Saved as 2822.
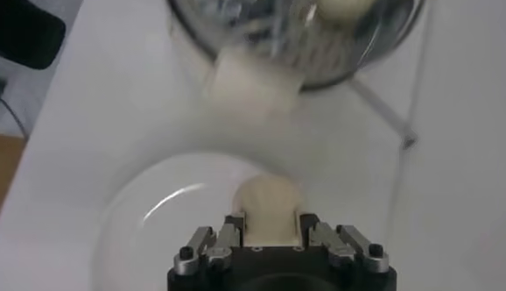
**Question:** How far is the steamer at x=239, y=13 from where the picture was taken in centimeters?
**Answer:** Looks like 33 centimetres.

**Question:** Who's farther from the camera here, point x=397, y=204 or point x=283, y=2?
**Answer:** The farther one is point x=397, y=204.

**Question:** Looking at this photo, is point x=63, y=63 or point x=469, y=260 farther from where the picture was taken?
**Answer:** That would be point x=469, y=260.

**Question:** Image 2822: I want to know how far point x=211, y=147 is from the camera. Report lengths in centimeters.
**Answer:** 45 centimetres from the camera.

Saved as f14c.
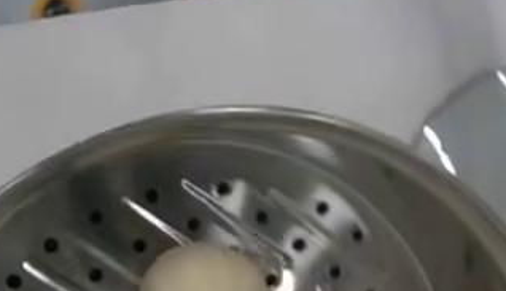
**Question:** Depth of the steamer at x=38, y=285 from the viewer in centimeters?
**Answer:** It's roughly 22 centimetres from the lens.

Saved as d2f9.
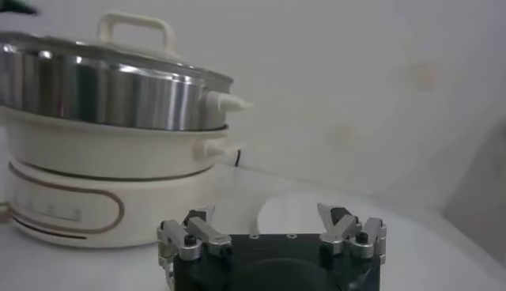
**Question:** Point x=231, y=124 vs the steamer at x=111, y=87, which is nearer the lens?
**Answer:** The steamer at x=111, y=87 is closest.

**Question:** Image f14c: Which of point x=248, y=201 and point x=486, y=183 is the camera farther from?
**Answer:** Point x=486, y=183.

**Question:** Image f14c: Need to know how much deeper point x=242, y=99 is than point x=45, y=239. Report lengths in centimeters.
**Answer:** Around 20 centimetres, I think.

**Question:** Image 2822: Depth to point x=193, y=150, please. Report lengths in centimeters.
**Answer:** About 45 centimetres from the camera.

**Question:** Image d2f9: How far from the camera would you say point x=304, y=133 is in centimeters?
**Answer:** Estimated at 69 centimetres.

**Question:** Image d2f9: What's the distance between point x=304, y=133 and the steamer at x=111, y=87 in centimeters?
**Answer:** About 52 centimetres apart.

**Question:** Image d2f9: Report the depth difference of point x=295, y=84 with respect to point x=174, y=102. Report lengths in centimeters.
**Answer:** Just about 40 centimetres.

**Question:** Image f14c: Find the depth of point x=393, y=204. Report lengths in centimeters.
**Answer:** Point x=393, y=204 sits about 27 centimetres away.

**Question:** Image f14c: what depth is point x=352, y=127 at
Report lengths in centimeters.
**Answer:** Looks like 20 centimetres.

